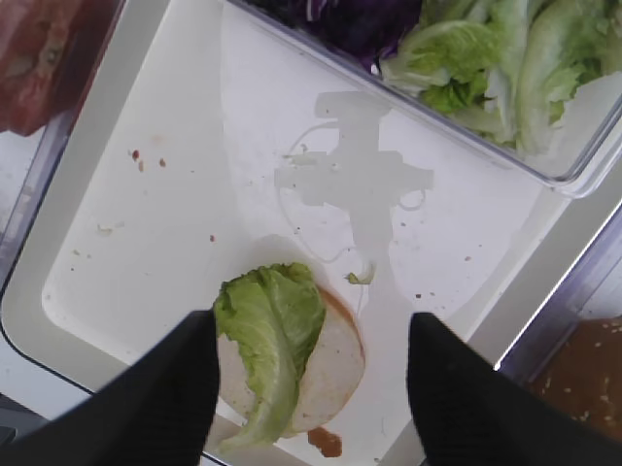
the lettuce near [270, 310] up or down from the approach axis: Down.
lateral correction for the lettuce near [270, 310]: Left.
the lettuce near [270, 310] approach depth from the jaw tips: 11cm.
